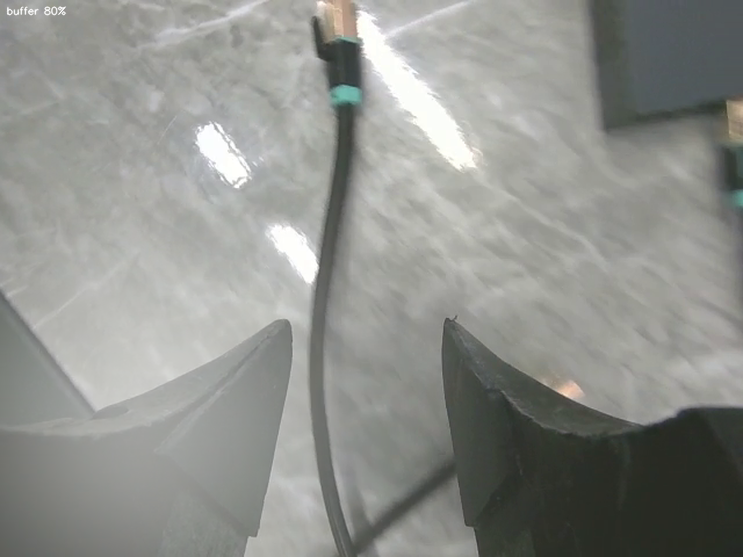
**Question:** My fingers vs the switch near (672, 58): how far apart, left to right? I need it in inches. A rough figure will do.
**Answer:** right 4

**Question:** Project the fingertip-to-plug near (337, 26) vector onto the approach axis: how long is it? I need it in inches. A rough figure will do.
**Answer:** 4

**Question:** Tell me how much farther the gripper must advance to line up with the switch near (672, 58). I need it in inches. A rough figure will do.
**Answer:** 2

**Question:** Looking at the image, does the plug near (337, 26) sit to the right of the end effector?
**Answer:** No

